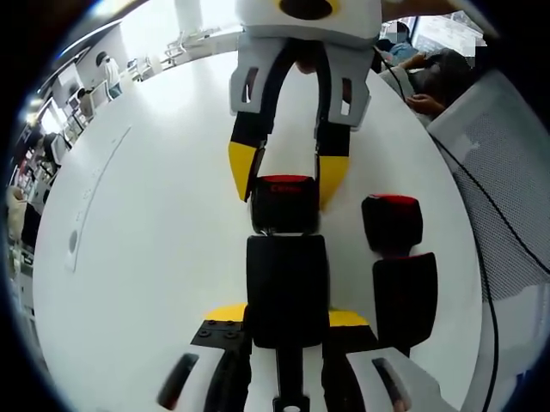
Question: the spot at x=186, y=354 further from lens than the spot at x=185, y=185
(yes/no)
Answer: no

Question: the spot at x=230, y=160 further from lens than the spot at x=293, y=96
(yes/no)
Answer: no

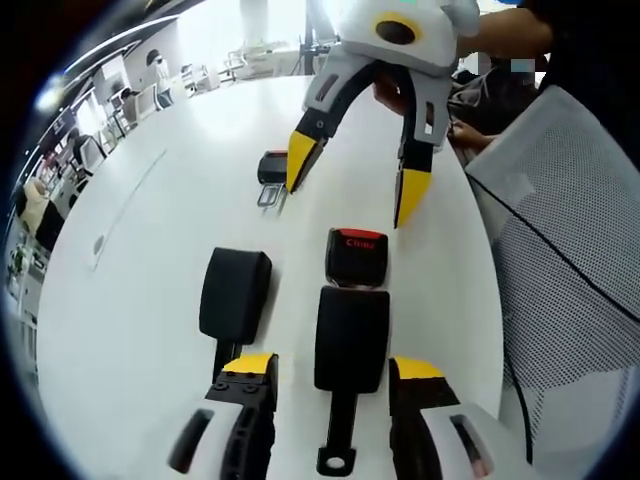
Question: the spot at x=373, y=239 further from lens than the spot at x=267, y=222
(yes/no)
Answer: no

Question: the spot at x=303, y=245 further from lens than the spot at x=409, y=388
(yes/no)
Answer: yes

